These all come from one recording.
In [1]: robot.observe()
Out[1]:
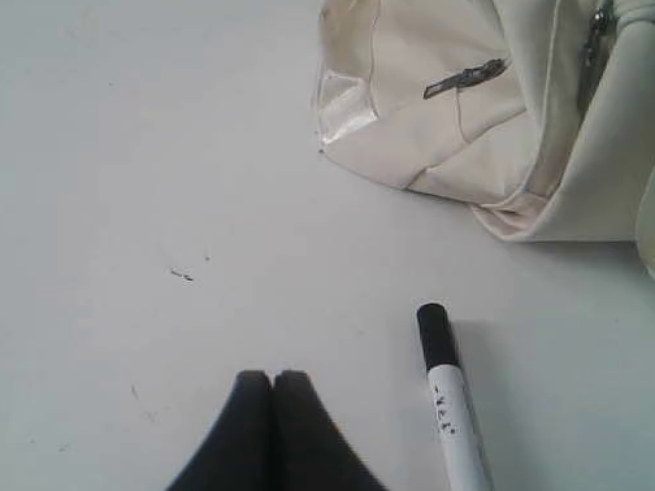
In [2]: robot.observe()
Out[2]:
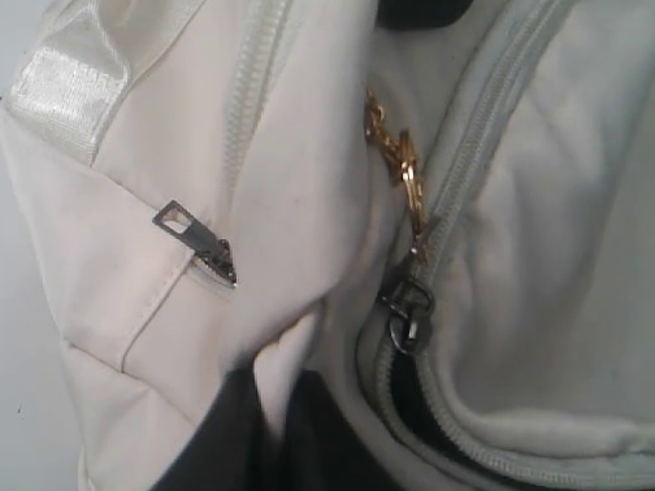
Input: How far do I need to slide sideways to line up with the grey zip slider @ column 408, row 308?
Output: right: 3.2 centimetres
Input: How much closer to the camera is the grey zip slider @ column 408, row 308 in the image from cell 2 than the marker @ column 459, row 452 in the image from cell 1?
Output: 7.4 centimetres
